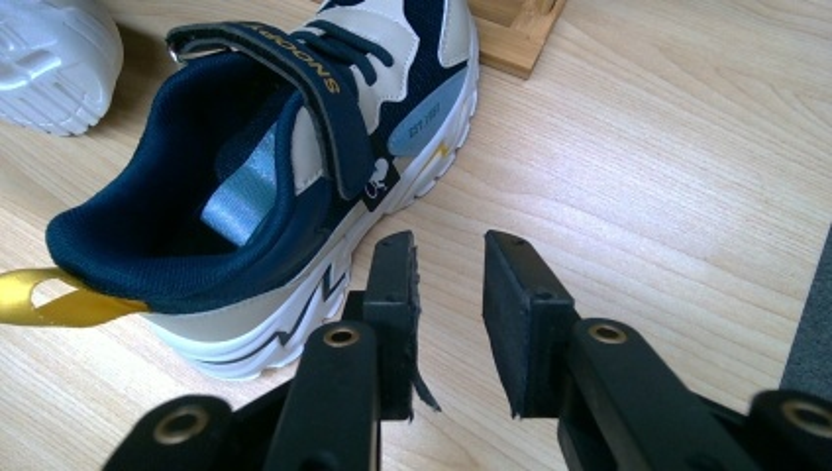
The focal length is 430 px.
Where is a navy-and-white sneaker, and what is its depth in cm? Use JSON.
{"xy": [307, 122], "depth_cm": 13.9}
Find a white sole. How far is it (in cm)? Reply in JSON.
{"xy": [240, 338], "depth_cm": 17.1}
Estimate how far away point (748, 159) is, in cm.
21.2
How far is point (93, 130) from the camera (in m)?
0.252
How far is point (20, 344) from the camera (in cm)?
22.1
